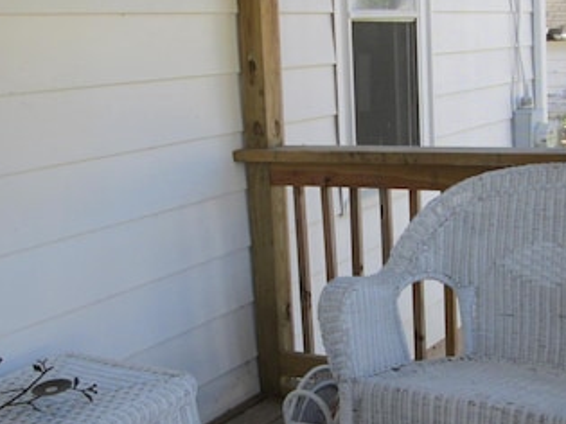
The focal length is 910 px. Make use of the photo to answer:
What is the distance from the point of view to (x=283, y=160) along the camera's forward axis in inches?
125

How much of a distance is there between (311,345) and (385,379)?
1098mm

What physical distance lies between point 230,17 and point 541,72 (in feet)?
12.1

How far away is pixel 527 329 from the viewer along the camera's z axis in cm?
248

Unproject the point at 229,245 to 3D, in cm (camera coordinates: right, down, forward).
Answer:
(-19, 12, 329)

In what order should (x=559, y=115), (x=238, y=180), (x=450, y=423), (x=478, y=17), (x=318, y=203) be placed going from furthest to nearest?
(x=559, y=115)
(x=478, y=17)
(x=318, y=203)
(x=238, y=180)
(x=450, y=423)

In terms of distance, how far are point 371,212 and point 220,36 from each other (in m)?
1.59

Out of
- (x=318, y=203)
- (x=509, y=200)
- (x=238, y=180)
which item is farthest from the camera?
(x=318, y=203)

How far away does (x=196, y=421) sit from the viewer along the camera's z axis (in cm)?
228

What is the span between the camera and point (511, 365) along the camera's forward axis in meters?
2.42

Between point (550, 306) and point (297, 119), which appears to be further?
point (297, 119)

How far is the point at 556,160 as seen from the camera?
8.65 ft

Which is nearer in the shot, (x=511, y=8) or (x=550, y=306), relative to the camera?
(x=550, y=306)

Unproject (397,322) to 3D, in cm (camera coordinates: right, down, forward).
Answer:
(31, 30, 246)

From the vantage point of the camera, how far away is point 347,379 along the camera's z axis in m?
2.30

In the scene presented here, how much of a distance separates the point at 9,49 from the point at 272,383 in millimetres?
1597

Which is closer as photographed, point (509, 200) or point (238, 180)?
point (509, 200)

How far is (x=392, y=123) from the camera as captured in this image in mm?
4546

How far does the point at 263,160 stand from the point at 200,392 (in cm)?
83

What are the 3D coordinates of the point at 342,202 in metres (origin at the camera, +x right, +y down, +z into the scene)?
(0.27, -0.05, 4.15)

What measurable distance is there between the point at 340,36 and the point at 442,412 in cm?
229

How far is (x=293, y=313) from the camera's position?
3680mm

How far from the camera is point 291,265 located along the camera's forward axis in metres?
3.75
